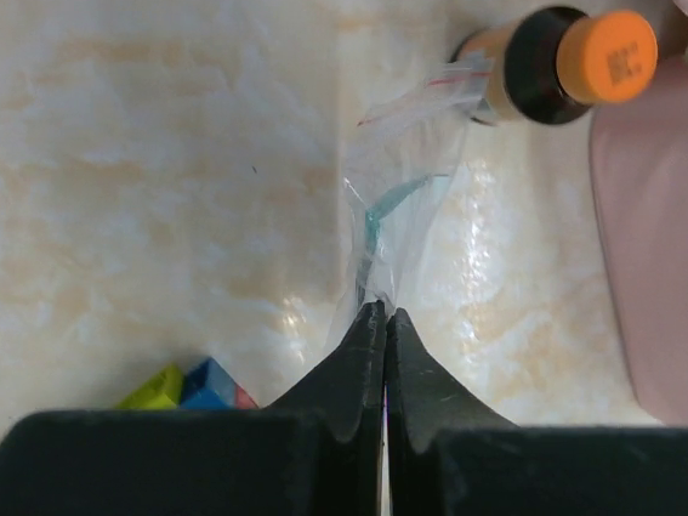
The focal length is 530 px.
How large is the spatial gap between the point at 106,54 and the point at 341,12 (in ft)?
0.335

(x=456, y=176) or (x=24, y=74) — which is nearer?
(x=24, y=74)

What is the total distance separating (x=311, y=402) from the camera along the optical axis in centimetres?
8.2

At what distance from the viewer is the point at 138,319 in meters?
0.254

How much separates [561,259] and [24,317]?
270 mm

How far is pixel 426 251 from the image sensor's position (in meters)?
0.271

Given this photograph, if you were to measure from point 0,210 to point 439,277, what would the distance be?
204 mm

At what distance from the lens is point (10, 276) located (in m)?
0.239

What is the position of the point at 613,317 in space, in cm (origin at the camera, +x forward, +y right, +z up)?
(30.3, 16.2, -3.6)

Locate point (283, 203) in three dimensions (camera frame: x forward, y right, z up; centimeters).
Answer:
(25.3, -2.8, 2.6)

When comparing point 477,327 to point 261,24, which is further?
point 477,327

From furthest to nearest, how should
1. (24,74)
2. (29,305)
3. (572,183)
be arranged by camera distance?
1. (572,183)
2. (29,305)
3. (24,74)

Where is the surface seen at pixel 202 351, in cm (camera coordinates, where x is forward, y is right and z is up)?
(26.3, -6.9, -4.6)

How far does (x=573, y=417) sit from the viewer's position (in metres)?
0.316

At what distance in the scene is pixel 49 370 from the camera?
0.828 ft

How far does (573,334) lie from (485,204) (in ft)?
0.328

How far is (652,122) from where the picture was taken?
230 mm

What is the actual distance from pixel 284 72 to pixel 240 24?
26 millimetres

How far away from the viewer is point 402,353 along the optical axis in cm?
10.6

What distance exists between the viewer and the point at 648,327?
0.273 m

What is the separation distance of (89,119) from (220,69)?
5.9 centimetres

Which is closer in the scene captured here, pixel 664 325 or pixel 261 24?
pixel 261 24

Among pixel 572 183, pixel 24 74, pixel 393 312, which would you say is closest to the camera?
pixel 393 312
